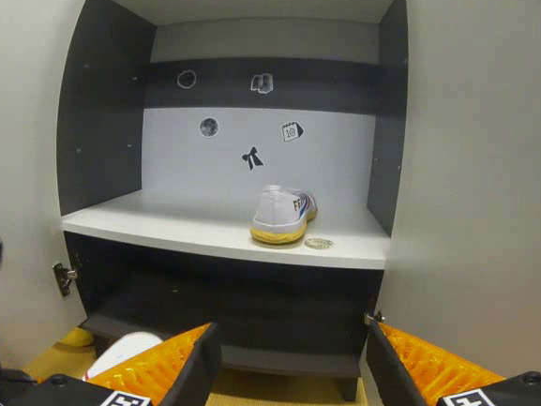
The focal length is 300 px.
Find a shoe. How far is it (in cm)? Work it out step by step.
Position in the image: (286, 211)
Opposite edges: (256, 209), (306, 222)
Span in pixels = sqrt((306 - 256)^2 + (222 - 209)^2) = 52 px
Actual span: about 6.4 cm
Depth = focal length * actual span / span in pixels = 300 * 6.4 / 52 = 36.9 cm
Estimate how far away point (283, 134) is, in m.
0.563
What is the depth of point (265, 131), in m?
0.564
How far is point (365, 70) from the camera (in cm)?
52.3
